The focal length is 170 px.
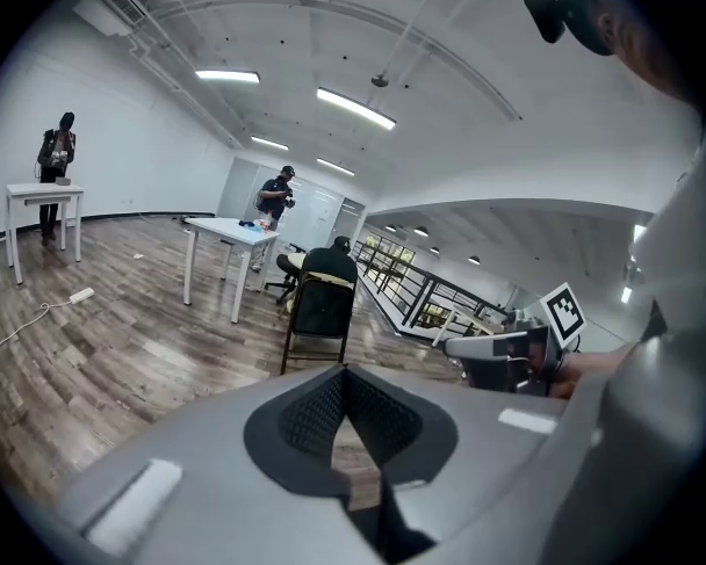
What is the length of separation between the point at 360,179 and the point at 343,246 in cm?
473.0

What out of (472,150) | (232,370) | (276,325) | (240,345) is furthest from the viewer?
(472,150)

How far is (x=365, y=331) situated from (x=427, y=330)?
134.8cm

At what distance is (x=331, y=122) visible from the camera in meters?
3.66

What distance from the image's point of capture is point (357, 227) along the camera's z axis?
6.19m

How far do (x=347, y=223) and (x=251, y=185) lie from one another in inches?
145.01

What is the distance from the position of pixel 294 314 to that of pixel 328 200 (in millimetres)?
5686

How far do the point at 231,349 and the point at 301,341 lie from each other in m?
0.62

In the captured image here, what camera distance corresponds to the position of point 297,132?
4.50 metres

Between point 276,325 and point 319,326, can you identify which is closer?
point 319,326

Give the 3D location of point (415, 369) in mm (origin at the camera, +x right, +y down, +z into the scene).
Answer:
(710, 987, 1812)

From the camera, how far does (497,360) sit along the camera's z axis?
6.20 inches

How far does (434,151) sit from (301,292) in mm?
4085

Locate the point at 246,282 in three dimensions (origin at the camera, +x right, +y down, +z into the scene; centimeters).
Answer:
(-139.6, 0.2, 207.1)

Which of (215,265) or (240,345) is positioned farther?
(215,265)

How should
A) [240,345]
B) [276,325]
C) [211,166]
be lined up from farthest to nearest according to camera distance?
[211,166]
[276,325]
[240,345]

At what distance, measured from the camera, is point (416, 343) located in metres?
2.47

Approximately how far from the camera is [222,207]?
4952mm

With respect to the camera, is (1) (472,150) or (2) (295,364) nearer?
(2) (295,364)

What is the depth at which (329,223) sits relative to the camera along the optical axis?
19.876ft

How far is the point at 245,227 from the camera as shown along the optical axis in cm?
146.0

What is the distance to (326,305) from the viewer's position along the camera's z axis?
48.88 inches

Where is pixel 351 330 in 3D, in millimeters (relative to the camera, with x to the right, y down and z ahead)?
(-20, 594, 2127)
